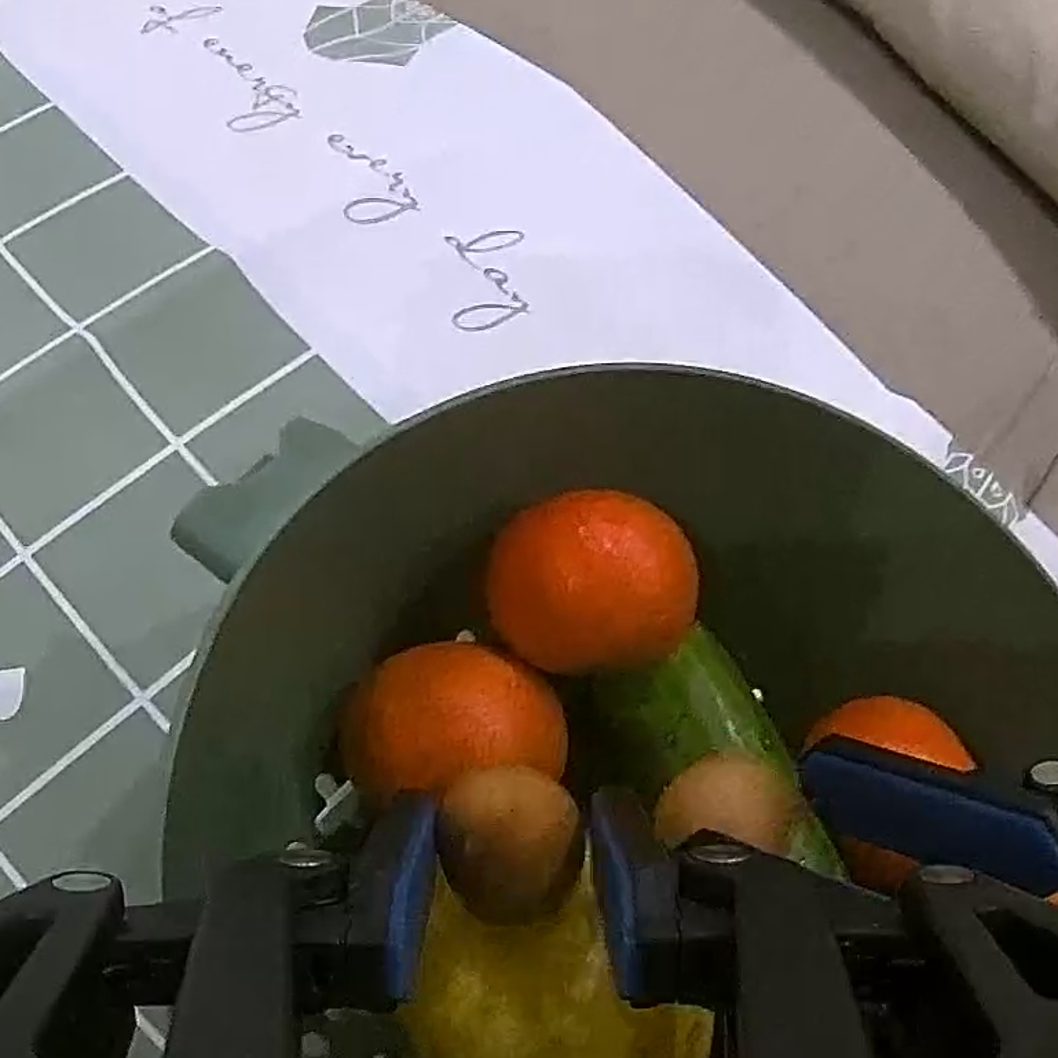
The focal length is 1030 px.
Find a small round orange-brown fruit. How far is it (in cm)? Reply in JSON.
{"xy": [590, 573], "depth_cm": 19.7}
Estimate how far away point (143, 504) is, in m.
0.243
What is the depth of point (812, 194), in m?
0.376
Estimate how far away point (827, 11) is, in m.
0.432
